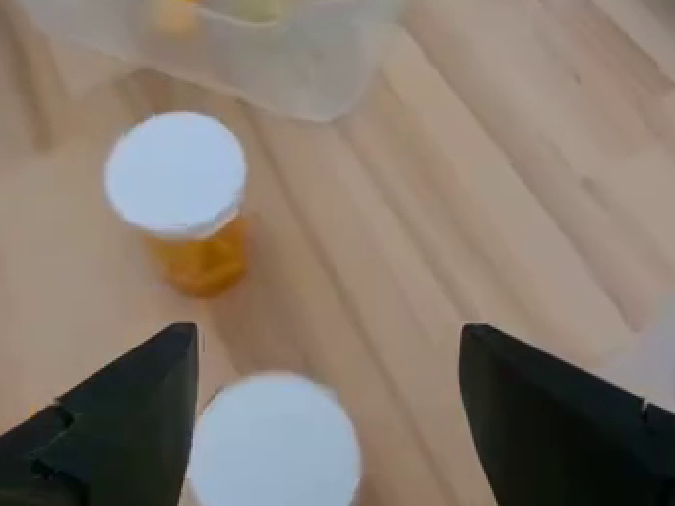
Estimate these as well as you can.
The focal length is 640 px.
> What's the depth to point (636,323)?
259 mm.
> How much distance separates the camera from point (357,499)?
227 mm.
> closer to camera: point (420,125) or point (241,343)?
Point (241,343).
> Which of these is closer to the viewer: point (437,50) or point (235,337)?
Point (235,337).
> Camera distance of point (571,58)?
303 mm.
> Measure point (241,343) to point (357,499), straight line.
71 mm.
